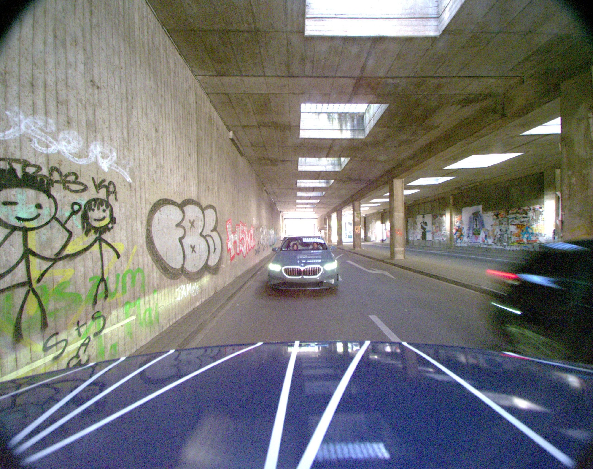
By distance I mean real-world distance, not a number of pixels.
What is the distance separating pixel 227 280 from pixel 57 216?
4.67 metres

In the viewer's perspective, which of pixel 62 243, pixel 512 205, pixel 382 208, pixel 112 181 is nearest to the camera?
pixel 62 243

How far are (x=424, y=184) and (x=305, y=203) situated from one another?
36.4 ft

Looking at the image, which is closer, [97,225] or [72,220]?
[72,220]

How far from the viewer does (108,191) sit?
2.39 meters

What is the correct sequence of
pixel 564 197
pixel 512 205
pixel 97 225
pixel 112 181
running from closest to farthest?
pixel 97 225, pixel 112 181, pixel 564 197, pixel 512 205

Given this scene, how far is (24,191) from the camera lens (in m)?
1.65

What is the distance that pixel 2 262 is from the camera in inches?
59.0

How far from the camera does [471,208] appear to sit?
51.8 ft

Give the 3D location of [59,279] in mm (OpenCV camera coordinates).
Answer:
(-2145, 384, 1878)

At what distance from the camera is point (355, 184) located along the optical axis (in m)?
13.5

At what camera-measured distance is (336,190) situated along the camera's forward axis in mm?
15496

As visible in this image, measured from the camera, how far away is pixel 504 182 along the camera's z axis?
42.7 feet

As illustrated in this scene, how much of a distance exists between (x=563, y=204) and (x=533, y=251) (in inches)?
110

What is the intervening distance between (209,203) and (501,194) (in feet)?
57.6

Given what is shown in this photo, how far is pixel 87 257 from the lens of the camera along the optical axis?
6.91 ft

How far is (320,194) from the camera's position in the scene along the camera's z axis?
1861cm

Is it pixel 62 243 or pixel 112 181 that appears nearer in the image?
pixel 62 243

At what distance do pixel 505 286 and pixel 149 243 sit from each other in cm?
455

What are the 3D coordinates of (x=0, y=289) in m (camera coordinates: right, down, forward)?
(-2.15, 0.38, 1.50)

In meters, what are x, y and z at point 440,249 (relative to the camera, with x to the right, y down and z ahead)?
(12.29, 1.12, 17.93)

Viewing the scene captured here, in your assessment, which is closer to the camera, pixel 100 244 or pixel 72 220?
pixel 72 220

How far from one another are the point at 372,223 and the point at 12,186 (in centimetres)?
3794
